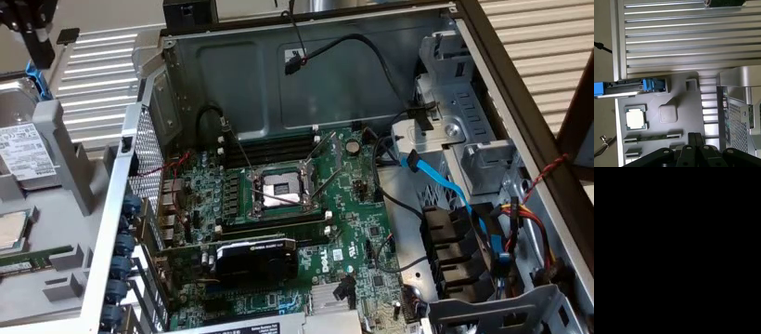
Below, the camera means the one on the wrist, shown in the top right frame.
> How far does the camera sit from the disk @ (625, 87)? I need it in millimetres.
211 mm
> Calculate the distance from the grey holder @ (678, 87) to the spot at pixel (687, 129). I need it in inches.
4.4 in
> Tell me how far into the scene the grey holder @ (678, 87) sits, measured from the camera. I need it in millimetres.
355 mm
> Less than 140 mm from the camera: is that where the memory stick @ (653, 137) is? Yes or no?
no
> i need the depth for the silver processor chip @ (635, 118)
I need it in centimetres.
34.6 cm
